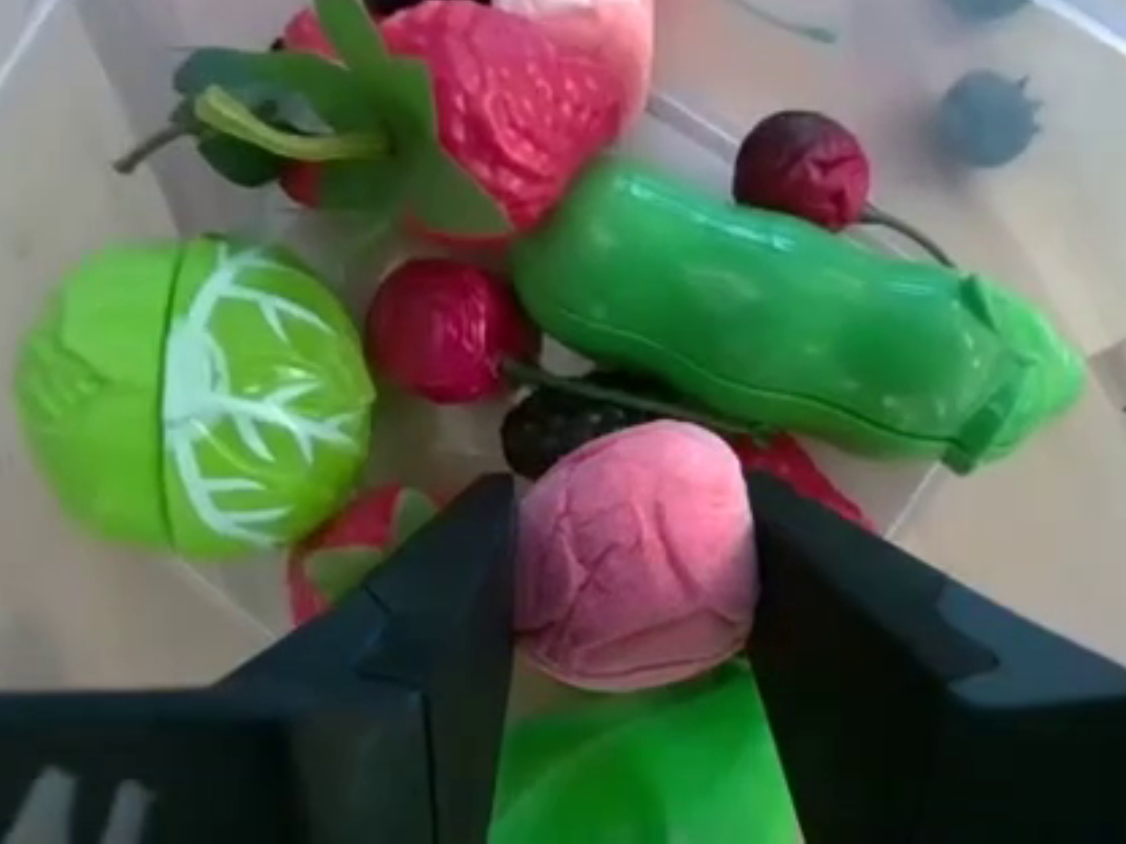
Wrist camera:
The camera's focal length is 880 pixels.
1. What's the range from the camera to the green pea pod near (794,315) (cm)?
approximately 11.3 cm
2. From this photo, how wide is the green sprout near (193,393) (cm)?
approximately 4.8 cm
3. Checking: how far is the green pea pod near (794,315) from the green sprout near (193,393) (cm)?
approximately 7.9 cm
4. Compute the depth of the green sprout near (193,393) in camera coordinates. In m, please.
approximately 0.115 m
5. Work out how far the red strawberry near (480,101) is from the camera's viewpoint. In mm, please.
approximately 109 mm
